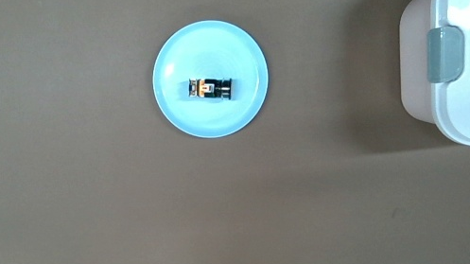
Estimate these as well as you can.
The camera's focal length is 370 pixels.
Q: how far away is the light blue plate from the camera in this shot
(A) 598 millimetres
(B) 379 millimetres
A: (A) 598 millimetres
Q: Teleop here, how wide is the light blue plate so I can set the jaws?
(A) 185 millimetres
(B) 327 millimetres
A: (A) 185 millimetres
